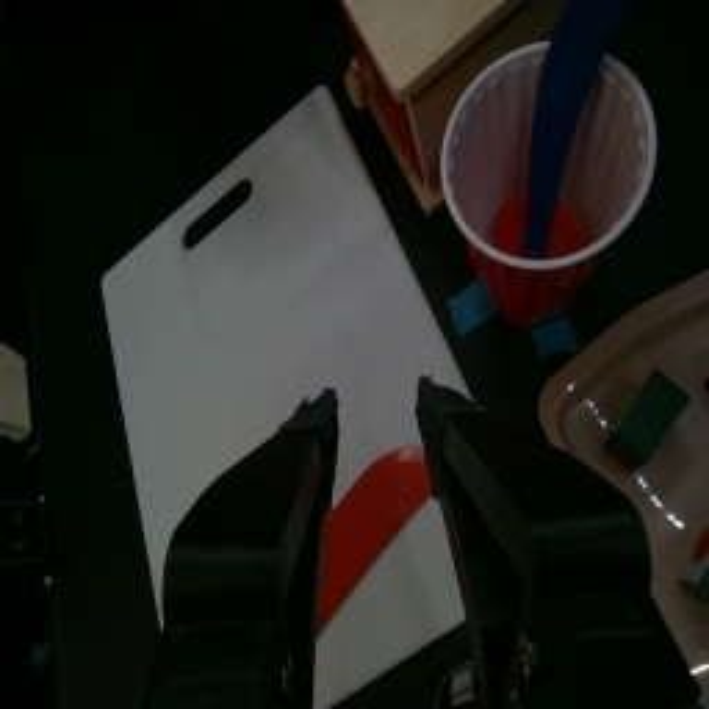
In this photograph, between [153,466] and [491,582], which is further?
[153,466]

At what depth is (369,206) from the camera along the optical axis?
1.198ft

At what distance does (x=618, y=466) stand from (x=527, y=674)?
0.227 metres

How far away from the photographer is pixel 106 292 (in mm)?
444

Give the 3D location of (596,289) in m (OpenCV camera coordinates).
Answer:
(0.164, -0.032, 0.295)

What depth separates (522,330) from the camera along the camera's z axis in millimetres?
303

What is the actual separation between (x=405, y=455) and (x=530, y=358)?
0.324ft

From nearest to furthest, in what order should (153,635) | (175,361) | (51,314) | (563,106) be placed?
(563,106), (153,635), (175,361), (51,314)

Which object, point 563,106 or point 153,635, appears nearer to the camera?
point 563,106

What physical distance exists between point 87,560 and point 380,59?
378 millimetres

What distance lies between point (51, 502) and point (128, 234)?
21.1 centimetres

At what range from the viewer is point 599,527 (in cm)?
7.2

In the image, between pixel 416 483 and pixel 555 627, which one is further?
pixel 416 483

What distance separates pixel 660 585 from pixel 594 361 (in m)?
0.102

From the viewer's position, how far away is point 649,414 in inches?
9.19

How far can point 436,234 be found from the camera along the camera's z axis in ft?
1.120

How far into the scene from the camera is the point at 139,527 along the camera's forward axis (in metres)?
0.360

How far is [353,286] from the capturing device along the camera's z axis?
0.351 meters

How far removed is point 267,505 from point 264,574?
12 millimetres

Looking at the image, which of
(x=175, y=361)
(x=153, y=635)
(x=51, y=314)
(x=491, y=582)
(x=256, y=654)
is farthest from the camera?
(x=51, y=314)

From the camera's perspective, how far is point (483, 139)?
247mm

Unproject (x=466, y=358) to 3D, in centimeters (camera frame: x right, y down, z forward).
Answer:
(7.8, 0.3, 31.0)

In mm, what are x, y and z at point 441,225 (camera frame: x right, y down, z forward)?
(67, -75, 342)
